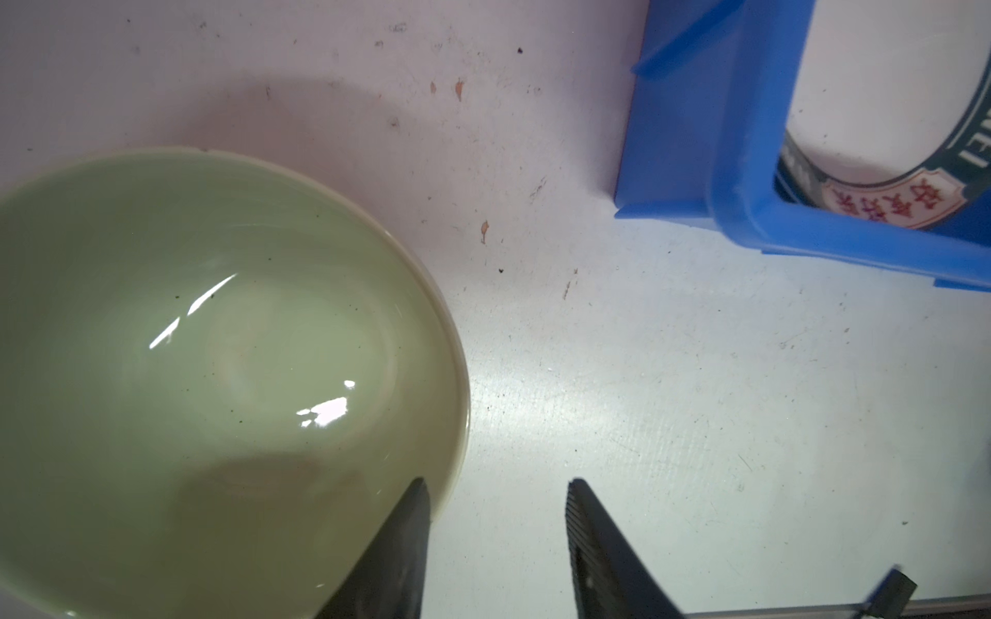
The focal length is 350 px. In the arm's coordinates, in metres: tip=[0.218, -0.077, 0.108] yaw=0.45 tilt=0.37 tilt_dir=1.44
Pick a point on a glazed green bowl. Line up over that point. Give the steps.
Glazed green bowl: at (235, 377)
Spot straight below the gripper: (456, 371)
Gap right in the picture ≈ -0.106 m
Gap up in the picture ≈ 0.006 m
Picture right, in the arm's axes = (cos(yaw), sin(yaw)) = (cos(0.45), sin(0.45)) = (0.900, 0.435)
Picture up, in the arm's axes = (-sin(yaw), cos(yaw)) = (-0.435, 0.900)
Move = gap right × picture right + gap up × picture up = -0.106 × (0.900, 0.435) + 0.006 × (-0.435, 0.900) = (-0.098, -0.041) m
Target = tip + move = (0.218, -0.077) + (-0.098, -0.041) = (0.120, -0.118) m
Distance to move = √((-0.098)² + (-0.041)²) = 0.106 m
Already lined up (within 0.02 m)? 0.106 ≥ 0.02, so no
